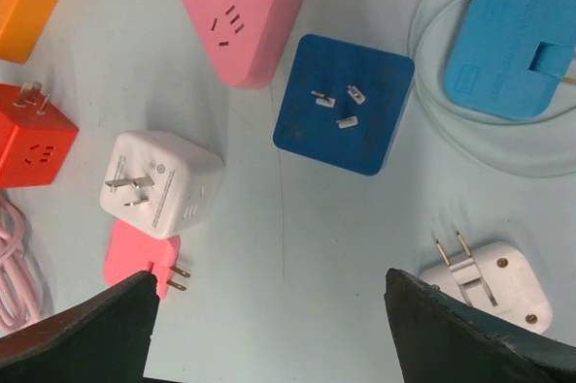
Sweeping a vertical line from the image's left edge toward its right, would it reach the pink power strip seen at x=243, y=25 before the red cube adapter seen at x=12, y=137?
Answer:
no
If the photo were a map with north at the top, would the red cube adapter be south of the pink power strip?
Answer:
yes
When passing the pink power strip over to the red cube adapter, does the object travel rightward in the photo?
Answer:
no
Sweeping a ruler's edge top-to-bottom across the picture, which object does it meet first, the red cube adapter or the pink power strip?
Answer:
the pink power strip
